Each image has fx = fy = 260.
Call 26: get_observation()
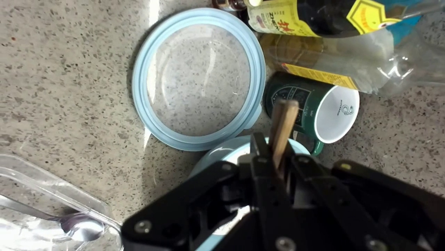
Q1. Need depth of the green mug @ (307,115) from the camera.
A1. 0.333 meters

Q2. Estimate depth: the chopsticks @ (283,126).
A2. 0.134 meters

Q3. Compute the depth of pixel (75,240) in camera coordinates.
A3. 0.337 meters

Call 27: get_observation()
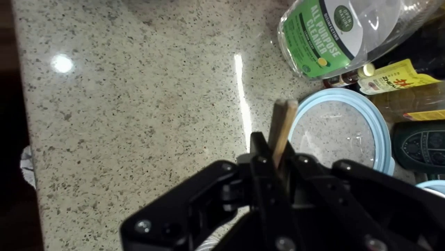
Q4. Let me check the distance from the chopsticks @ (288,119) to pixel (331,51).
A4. 0.206 meters

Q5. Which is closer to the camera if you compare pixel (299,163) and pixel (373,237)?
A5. pixel (373,237)

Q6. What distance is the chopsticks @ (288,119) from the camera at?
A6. 0.136 meters

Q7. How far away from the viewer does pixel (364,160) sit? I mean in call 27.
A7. 0.409 meters

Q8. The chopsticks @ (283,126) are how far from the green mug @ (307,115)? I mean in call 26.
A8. 0.215 meters

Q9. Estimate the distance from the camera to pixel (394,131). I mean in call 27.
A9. 0.417 meters

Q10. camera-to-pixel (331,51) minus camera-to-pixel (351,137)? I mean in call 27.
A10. -0.106 meters

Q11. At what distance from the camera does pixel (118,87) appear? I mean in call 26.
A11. 0.298 meters

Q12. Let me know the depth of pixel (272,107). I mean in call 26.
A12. 0.391 meters

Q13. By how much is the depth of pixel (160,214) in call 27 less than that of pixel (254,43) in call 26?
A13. 0.265 meters

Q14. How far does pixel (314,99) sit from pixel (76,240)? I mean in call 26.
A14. 0.345 meters

